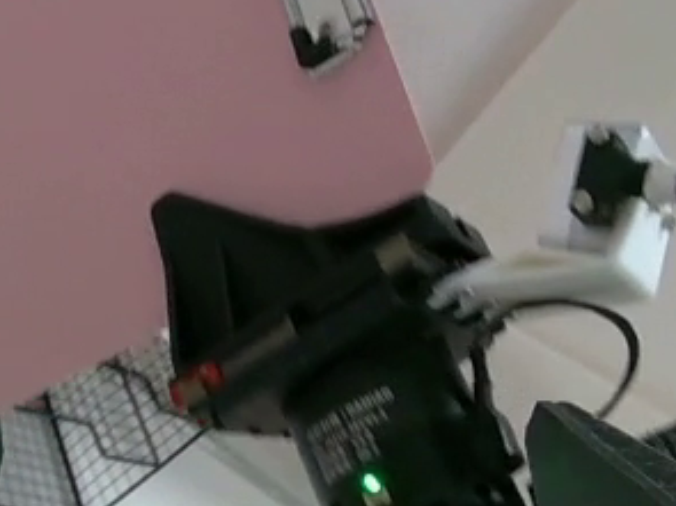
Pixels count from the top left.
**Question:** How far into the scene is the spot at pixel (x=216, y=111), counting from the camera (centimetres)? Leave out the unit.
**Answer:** 32.3

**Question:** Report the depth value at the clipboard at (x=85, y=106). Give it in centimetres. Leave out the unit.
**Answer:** 35.1

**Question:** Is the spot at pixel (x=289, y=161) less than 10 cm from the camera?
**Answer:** No.

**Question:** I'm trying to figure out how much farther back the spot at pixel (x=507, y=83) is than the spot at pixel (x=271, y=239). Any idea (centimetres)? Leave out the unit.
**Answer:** 52.7

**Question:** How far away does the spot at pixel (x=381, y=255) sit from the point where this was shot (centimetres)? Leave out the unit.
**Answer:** 25.7

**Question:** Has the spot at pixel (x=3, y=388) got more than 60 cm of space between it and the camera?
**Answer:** No.

